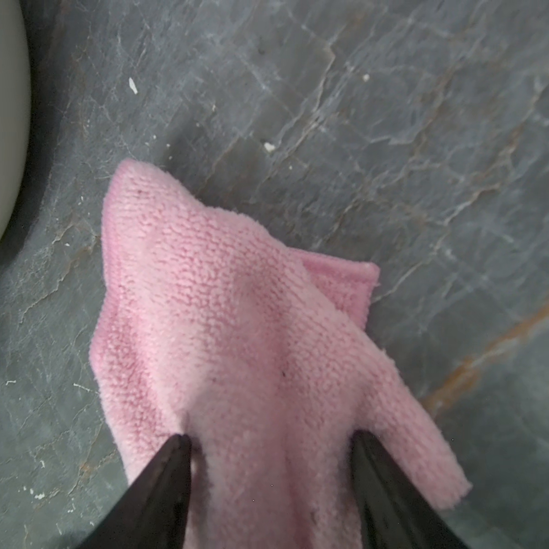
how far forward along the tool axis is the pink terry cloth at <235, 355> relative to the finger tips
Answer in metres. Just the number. 0.011
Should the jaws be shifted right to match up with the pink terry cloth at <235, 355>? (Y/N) N
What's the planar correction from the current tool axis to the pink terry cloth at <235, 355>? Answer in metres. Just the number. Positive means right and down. [-0.012, -0.025]
